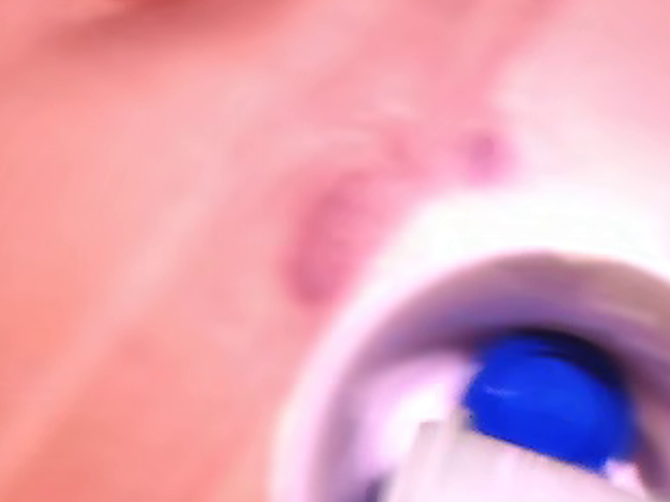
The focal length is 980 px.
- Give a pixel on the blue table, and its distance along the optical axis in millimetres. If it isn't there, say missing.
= missing
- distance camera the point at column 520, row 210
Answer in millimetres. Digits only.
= 230
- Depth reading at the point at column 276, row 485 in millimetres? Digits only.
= 221
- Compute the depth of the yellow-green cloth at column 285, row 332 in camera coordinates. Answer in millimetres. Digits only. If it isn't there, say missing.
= missing
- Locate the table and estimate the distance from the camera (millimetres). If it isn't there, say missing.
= column 39, row 158, 242 millimetres
